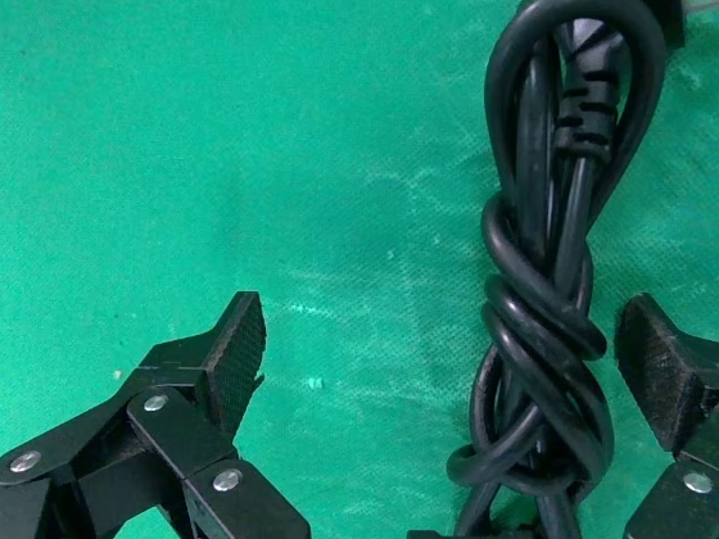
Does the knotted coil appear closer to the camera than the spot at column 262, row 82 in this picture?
Yes
